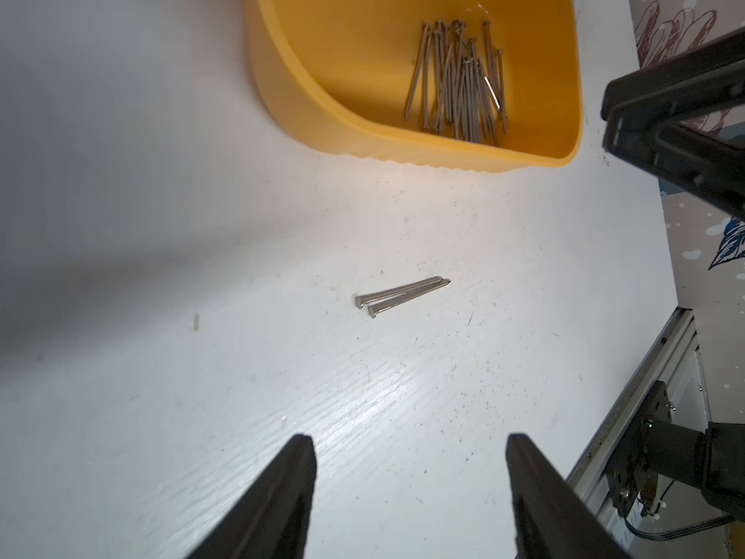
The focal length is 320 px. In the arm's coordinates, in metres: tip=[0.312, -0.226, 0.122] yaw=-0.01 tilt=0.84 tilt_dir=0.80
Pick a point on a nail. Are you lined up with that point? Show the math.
Nail: at (376, 308)
Spot straight below the gripper: (296, 377)
Gap right in the image ≈ 0.050 m
Gap up in the image ≈ 0.035 m
Image right, in the arm's axes = (cos(yaw), sin(yaw)) = (cos(-0.01), sin(-0.01)) = (1.000, -0.010)
Image up, in the arm's axes = (-sin(yaw), cos(yaw)) = (0.010, 1.000)
Move = gap right × image right + gap up × image up = 0.050 × (1.000, -0.010) + 0.035 × (0.010, 1.000) = (0.050, 0.035) m
Target = tip + move = (0.312, -0.226) + (0.050, 0.035) = (0.362, -0.191) m
Length of the move = √(0.050² + 0.035²) = 0.061 m
Lined up (within 0.02 m)? 0.061 ≥ 0.02, so no
